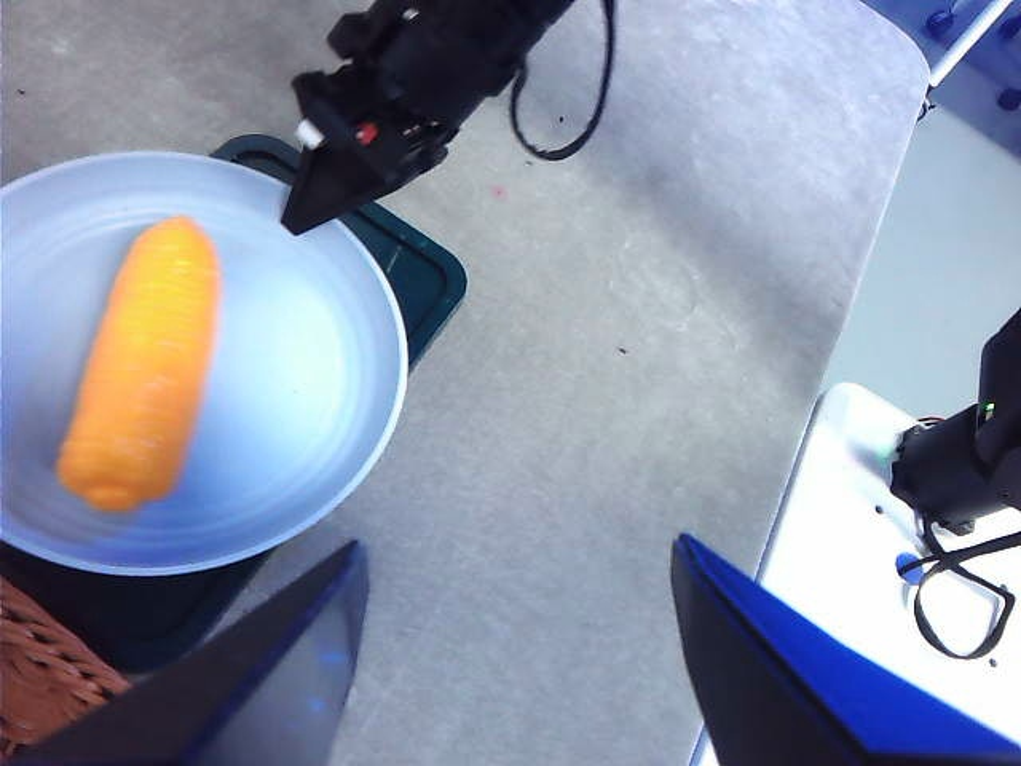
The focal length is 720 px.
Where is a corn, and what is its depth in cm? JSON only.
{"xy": [144, 382], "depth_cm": 30.3}
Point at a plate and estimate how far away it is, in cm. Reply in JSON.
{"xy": [307, 382], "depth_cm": 37.4}
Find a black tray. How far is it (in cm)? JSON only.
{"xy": [139, 623], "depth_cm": 31.3}
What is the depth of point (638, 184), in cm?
52.7
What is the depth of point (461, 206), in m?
0.470
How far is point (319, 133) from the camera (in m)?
0.311
